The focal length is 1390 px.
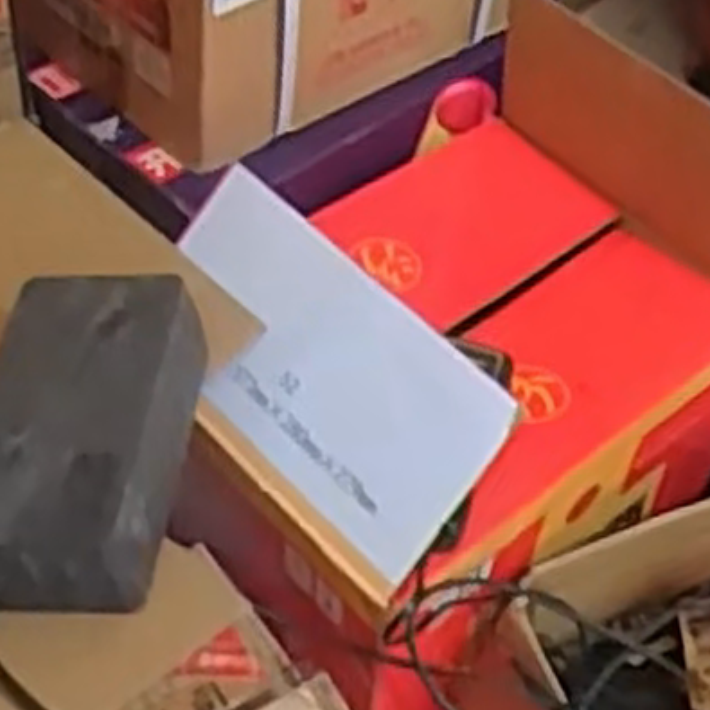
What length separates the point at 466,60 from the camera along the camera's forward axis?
1083 millimetres

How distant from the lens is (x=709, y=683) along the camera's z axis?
98.5cm

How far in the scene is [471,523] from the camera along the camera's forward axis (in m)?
0.85

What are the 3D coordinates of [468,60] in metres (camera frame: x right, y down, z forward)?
(0.090, -0.234, 1.086)

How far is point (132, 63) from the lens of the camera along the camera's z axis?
0.97 metres

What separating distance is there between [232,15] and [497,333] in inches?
11.41

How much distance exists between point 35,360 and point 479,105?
1.473ft

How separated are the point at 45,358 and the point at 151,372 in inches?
2.66

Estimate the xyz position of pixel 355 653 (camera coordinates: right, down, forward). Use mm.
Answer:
(1, 180, 863)

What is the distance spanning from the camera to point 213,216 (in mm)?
921

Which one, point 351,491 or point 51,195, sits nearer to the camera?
point 351,491

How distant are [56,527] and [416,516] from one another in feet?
0.70

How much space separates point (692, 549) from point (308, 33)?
457 mm

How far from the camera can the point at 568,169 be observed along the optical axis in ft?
3.46

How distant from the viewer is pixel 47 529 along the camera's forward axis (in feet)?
2.41

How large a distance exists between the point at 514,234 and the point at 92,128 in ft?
1.04

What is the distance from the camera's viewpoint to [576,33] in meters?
0.99

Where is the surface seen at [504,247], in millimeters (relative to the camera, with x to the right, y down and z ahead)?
(111, -80, 1023)

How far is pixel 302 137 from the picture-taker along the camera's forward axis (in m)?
1.01
